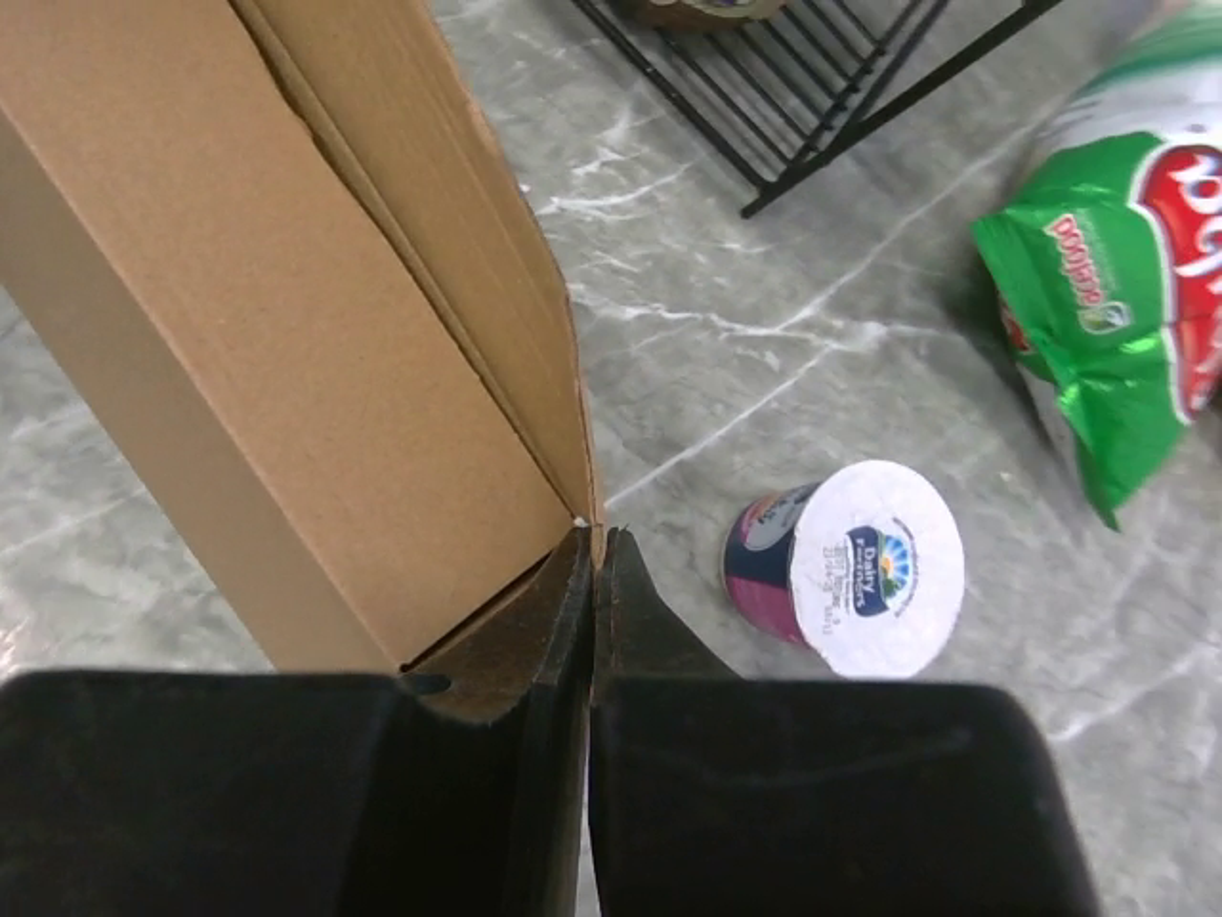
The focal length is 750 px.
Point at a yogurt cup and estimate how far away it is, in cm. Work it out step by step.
Position in the image: (842, 568)
Endpoints: (750, 620), (961, 541)
Size in the image = √((961 - 750)² + (620 - 541)²) = 225 px
True size ≈ 7.8 cm
Depth = focal length · true size / size in the image = 750 · 7.8 / 225 = 26.0 cm
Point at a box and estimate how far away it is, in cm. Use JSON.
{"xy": [273, 249], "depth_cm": 15.4}
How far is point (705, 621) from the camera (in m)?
0.293
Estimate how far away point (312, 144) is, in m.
0.163
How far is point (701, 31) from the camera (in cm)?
29.0
